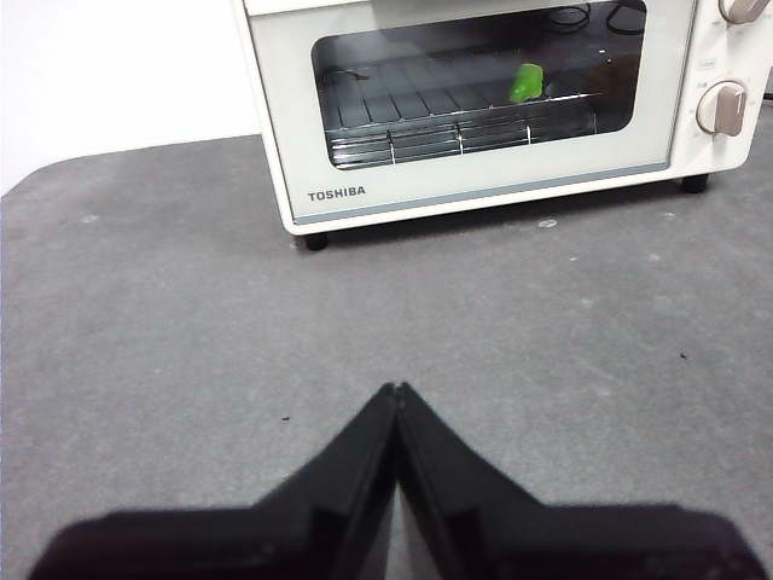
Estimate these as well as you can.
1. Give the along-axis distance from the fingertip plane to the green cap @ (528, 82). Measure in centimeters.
Something like 30.3 centimeters.
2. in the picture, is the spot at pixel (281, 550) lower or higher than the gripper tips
In the picture, the spot at pixel (281, 550) appears lower than the gripper tips.
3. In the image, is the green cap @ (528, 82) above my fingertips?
Yes.
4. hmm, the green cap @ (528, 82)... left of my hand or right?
Easy: right.
